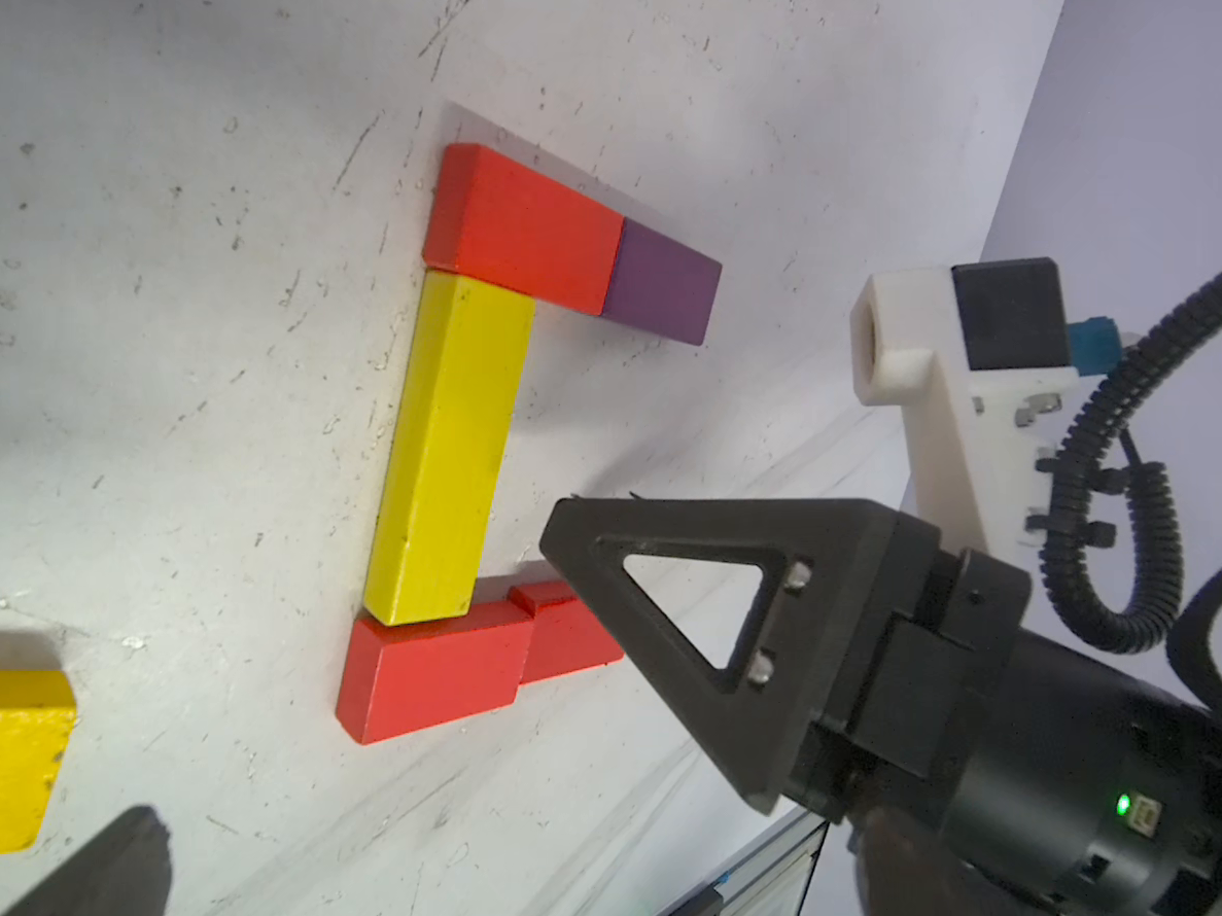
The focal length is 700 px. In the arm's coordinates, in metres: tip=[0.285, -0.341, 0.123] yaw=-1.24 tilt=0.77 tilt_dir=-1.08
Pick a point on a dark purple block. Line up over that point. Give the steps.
Dark purple block: pixel (657, 293)
Going straight down, the gripper lands at: (221, 563)
Offset right in the image ≈ 0.143 m
Offset up in the image ≈ 0.047 m
Image right, in the arm's axes = (cos(yaw), sin(yaw)) = (cos(-1.24), sin(-1.24)) = (0.325, -0.946)
Image up, in the arm's axes = (-sin(yaw), cos(yaw)) = (0.946, 0.325)
Move = offset right · image right + offset up · image up = 0.143 · (0.325, -0.946) + 0.047 · (0.946, 0.325) = (0.091, -0.120) m
New position = tip + move = (0.285, -0.341) + (0.091, -0.120) = (0.376, -0.461) m
Length of the move = √(0.091² + (-0.120)²) = 0.151 m
Lined up to begin with (within 0.02 m)? 0.151 ≥ 0.02, so no
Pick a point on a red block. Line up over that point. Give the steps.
Red block: pixel (520, 234)
Going straight down, the gripper lands at: (221, 563)
Offset right in the image ≈ 0.081 m
Offset up in the image ≈ 0.067 m
Image right, in the arm's axes = (cos(yaw), sin(yaw)) = (cos(-1.24), sin(-1.24)) = (0.325, -0.946)
Image up, in the arm's axes = (-sin(yaw), cos(yaw)) = (0.946, 0.325)
Move = offset right · image right + offset up · image up = 0.081 · (0.325, -0.946) + 0.067 · (0.946, 0.325) = (0.090, -0.055) m
New position = tip + move = (0.285, -0.341) + (0.090, -0.055) = (0.375, -0.396) m
Length of the move = √(0.090² + (-0.055)²) = 0.105 m
Lined up to begin with (within 0.02 m)? 0.105 ≥ 0.02, so no
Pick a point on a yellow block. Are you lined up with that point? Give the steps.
Yellow block: pixel (472, 327)
Going straight down, the gripper lands at: (221, 563)
Offset right in the image ≈ 0.066 m
Offset up in the image ≈ 0.046 m
Image right, in the arm's axes = (cos(yaw), sin(yaw)) = (cos(-1.24), sin(-1.24)) = (0.325, -0.946)
Image up, in the arm's axes = (-sin(yaw), cos(yaw)) = (0.946, 0.325)
Move = offset right · image right + offset up · image up = 0.066 · (0.325, -0.946) + 0.046 · (0.946, 0.325) = (0.065, -0.047) m
New position = tip + move = (0.285, -0.341) + (0.065, -0.047) = (0.350, -0.388) m
Length of the move = √(0.065² + (-0.047)²) = 0.080 m
Lined up (within 0.02 m)? 0.080 ≥ 0.02, so no
